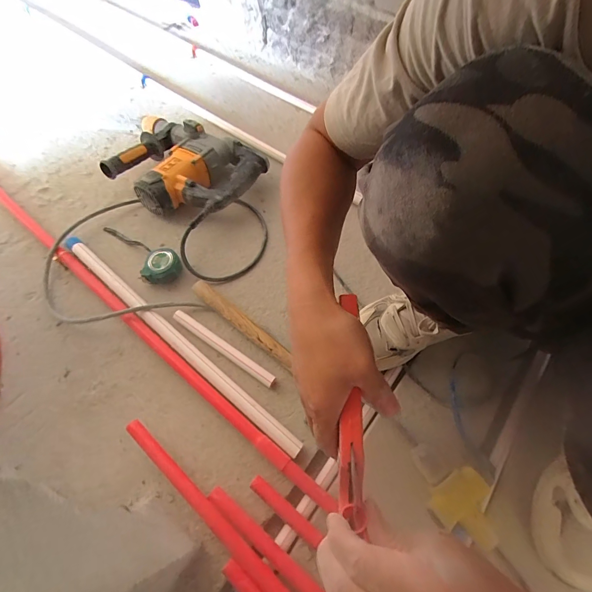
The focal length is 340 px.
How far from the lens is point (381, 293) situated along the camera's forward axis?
2.175 ft

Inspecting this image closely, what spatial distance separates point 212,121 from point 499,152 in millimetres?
904

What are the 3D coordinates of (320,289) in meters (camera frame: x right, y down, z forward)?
(0.022, -0.006, 0.303)

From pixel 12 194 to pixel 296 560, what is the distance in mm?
916

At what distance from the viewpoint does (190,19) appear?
1231mm

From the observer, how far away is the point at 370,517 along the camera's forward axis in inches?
10.26

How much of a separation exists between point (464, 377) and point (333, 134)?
0.434 meters

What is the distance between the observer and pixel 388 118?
29.7 centimetres

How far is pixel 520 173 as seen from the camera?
0.485ft

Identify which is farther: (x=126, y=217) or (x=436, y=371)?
(x=126, y=217)

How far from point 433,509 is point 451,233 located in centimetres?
43.2

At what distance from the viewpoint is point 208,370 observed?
0.552 m

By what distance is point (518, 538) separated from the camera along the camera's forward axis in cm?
44.9

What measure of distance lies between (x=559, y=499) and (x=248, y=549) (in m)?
0.410

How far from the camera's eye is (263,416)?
503 millimetres

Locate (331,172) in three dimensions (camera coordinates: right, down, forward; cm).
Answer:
(3.8, -13.4, 36.6)

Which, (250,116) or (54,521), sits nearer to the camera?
(54,521)

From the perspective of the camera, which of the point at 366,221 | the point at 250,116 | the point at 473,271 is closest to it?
the point at 473,271

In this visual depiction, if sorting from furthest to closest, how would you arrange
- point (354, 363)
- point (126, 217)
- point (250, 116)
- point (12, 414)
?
1. point (250, 116)
2. point (126, 217)
3. point (12, 414)
4. point (354, 363)

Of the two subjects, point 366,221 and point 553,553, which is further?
point 553,553

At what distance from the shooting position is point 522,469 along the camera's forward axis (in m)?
0.500

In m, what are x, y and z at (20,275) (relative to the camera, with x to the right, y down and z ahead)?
(-0.523, -0.038, 0.642)

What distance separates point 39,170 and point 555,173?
3.318ft
